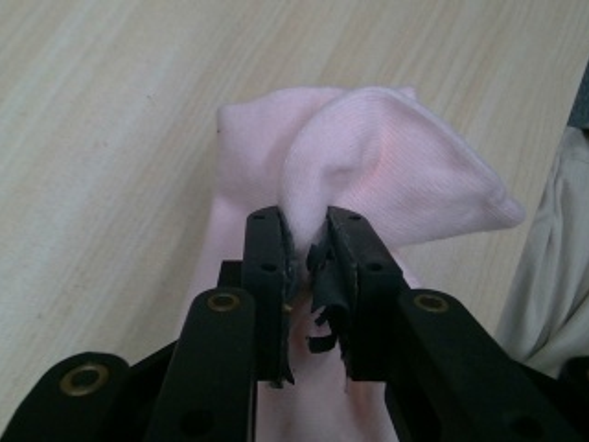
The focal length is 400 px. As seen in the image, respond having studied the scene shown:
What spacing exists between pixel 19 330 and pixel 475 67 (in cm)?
21.2

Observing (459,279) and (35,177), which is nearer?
(35,177)

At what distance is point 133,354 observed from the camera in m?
0.135

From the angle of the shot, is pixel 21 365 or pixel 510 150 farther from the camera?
pixel 510 150

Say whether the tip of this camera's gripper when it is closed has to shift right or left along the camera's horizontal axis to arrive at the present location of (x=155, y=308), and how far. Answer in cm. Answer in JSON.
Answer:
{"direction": "left", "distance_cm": 5.2}

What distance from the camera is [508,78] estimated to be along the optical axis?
0.186 m

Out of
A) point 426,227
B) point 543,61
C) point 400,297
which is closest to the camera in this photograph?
point 400,297

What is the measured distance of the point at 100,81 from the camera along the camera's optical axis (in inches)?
5.99

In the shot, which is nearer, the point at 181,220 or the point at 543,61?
the point at 181,220

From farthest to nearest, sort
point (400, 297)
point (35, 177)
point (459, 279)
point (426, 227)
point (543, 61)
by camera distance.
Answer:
point (543, 61) → point (459, 279) → point (35, 177) → point (426, 227) → point (400, 297)

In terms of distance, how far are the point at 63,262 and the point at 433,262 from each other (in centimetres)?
13.9

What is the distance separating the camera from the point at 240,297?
7.1 centimetres

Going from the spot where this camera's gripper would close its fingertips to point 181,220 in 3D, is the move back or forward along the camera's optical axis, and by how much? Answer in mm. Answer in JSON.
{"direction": "forward", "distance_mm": 33}

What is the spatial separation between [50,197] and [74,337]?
2.01 inches

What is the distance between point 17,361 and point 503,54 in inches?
9.19

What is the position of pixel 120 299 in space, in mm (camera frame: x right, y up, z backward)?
(-62, -28, -138)

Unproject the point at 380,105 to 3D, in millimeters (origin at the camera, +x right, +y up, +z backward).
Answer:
(22, 29, -103)

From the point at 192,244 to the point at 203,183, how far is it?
2.4cm

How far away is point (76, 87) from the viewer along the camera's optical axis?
0.150m

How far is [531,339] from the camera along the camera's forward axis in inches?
9.42

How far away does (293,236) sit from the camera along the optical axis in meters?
0.097

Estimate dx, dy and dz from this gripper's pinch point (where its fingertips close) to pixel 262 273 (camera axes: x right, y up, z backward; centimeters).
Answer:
(-0.8, -0.3, 3.7)

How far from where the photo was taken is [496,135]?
179 millimetres

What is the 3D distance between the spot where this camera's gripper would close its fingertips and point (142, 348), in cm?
7.0

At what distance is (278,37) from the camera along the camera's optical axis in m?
0.170

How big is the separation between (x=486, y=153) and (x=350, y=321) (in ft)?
0.424

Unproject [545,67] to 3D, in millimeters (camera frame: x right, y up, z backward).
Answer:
(115, 71, -191)
